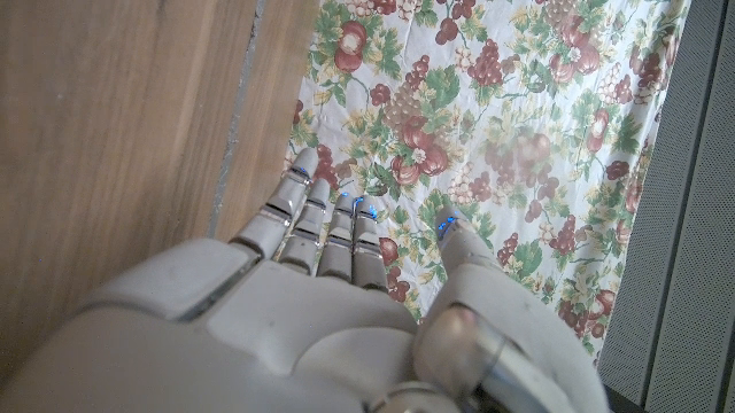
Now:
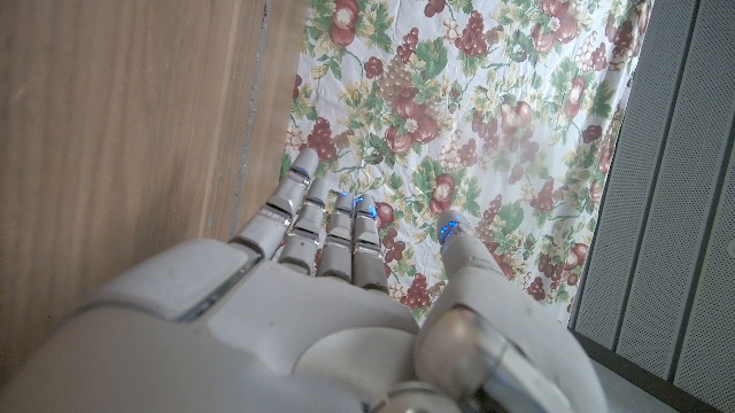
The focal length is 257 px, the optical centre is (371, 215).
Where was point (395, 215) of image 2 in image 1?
[399, 251]
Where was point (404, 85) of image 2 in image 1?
[413, 113]
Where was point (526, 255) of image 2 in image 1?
[545, 301]
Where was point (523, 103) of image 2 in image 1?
[540, 136]
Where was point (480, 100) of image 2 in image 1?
[494, 131]
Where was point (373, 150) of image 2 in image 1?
[377, 181]
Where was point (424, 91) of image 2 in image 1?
[434, 120]
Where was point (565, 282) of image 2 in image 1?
[590, 333]
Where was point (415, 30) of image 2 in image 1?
[425, 57]
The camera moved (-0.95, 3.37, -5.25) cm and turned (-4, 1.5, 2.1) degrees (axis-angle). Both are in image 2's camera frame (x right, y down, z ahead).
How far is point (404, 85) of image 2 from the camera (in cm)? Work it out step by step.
Same point in image 1: (413, 113)
Lens distortion: small, but non-square pixels can throw off triangulation
Estimated depth ≈ 58.7 cm
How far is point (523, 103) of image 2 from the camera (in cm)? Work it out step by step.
Same point in image 1: (540, 136)
Lens distortion: small, but non-square pixels can throw off triangulation
Estimated depth ≈ 64.0 cm
